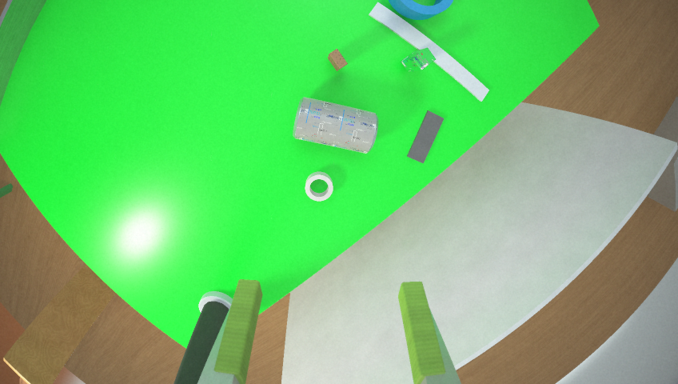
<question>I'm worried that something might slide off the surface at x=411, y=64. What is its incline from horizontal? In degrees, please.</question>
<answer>90</answer>
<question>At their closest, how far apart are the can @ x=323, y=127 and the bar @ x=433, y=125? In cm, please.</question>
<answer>7.7</answer>
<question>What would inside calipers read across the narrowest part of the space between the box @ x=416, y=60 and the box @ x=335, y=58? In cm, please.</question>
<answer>9.4</answer>
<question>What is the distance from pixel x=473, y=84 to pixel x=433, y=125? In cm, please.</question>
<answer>10.7</answer>
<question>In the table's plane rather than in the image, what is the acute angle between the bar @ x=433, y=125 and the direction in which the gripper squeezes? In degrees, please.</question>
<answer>69</answer>
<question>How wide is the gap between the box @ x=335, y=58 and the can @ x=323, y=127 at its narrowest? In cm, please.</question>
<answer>5.1</answer>
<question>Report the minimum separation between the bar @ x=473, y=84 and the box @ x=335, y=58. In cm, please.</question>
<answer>8.7</answer>
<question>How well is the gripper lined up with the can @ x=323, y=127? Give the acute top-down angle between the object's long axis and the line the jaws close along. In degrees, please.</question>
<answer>12</answer>
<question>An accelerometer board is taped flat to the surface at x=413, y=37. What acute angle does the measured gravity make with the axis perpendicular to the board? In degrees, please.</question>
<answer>0</answer>
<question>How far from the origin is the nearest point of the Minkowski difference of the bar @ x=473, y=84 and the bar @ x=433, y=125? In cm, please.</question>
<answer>7.0</answer>
